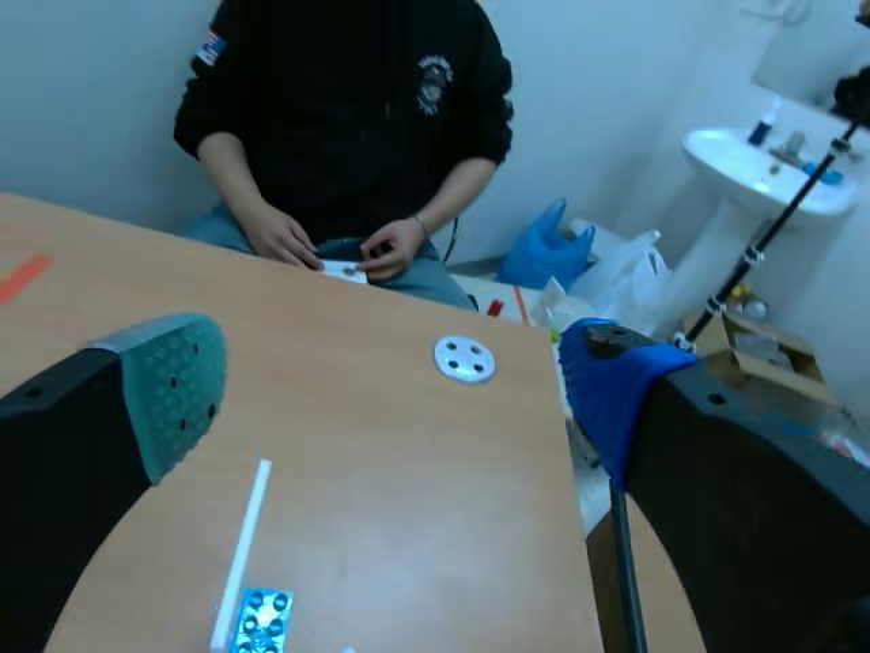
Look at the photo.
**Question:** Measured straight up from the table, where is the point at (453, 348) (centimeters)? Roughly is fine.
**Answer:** 0

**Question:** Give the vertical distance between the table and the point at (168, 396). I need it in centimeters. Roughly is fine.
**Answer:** 31

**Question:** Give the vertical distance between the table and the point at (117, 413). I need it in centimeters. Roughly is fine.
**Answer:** 32

